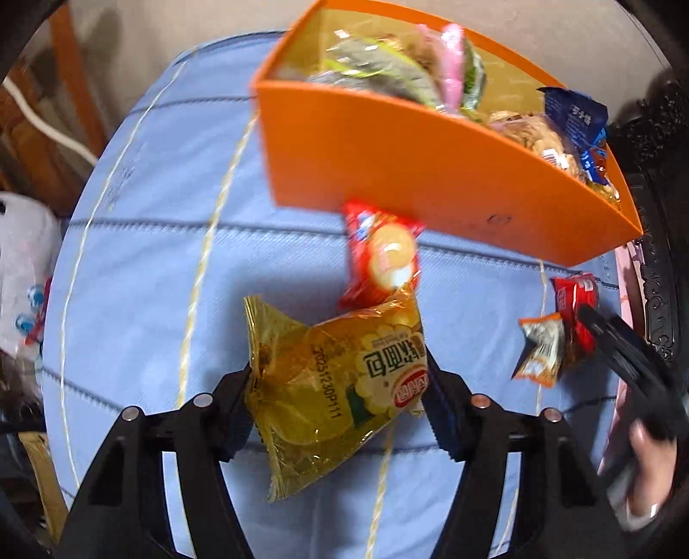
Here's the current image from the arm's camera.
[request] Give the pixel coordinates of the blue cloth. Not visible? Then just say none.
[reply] [142, 257]
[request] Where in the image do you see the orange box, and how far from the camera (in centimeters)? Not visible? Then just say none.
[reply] [413, 171], 13 centimetres
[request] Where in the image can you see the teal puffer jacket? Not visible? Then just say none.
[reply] none
